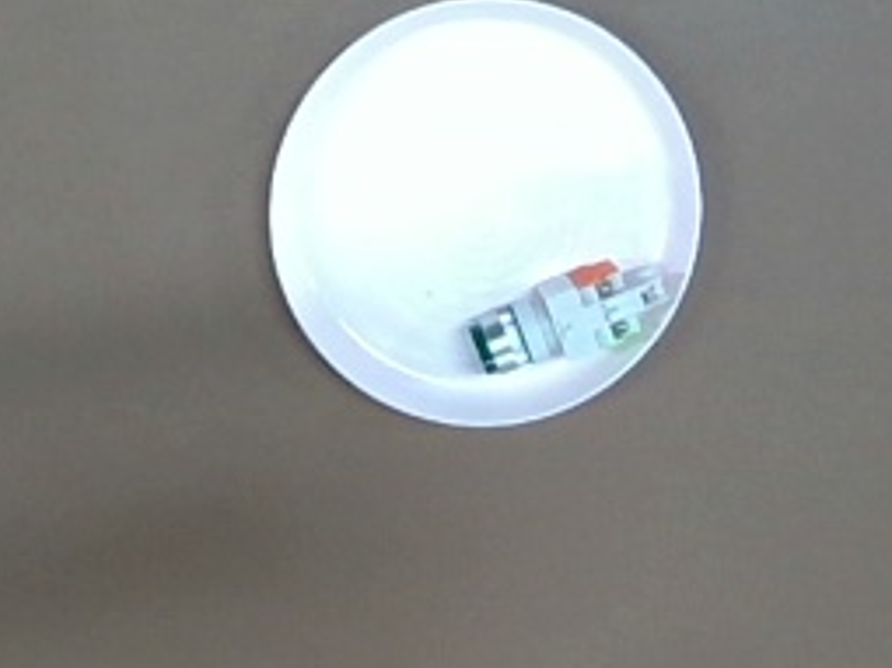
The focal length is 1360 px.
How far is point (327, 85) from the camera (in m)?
0.577
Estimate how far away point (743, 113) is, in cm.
58.3
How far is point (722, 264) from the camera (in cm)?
59.7
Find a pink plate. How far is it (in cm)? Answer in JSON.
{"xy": [435, 169], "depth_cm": 59.2}
